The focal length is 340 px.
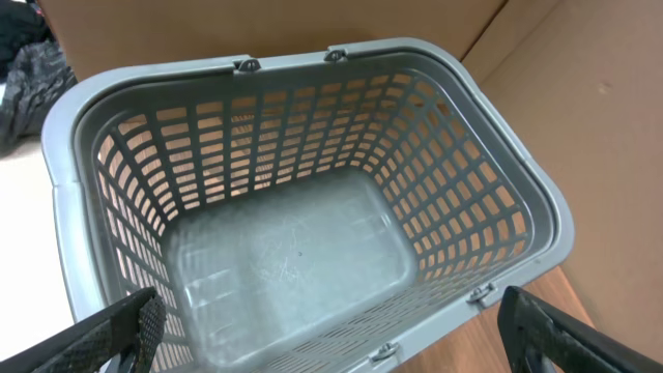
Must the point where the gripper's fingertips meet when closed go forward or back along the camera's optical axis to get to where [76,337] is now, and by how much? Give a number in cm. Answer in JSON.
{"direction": "back", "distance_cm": 2.9}

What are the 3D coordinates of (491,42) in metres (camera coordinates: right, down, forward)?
(0.327, -0.297, 0.684)

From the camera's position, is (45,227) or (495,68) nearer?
(495,68)

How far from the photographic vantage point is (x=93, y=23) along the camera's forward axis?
1.347 feet

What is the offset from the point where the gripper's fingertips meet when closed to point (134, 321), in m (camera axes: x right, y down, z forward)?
(-0.048, 0.000, -0.013)

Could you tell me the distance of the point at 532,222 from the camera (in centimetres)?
36.5

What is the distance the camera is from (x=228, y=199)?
505mm

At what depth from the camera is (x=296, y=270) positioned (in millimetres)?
496

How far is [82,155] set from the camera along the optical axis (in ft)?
0.82

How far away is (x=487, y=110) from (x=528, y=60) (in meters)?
0.41

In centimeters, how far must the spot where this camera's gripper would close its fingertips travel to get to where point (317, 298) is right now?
41.1

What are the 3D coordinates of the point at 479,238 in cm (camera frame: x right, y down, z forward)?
(19.0, 6.6, 43.2)

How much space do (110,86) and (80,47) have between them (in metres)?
0.24

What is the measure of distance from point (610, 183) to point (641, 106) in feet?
0.45

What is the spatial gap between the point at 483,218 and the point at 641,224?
0.35 meters

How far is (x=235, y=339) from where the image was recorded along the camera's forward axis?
433 mm

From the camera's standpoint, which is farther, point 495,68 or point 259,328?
point 495,68

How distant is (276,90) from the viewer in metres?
0.36

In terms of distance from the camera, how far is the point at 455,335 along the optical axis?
21.71 inches

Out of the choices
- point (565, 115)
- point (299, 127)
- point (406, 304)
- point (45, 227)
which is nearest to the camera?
point (406, 304)

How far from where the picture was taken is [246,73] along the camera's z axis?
32.6 centimetres

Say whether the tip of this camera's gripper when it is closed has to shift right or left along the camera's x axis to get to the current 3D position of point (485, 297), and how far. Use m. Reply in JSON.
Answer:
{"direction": "right", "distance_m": 0.124}

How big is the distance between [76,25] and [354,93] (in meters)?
0.35

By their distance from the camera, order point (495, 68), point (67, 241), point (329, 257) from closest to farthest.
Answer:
point (67, 241)
point (329, 257)
point (495, 68)

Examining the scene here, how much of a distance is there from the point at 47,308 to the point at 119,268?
37.20 inches

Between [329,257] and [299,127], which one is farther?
[329,257]

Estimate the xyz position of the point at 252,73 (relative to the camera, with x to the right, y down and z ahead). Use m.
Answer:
(-0.079, -0.113, 0.330)
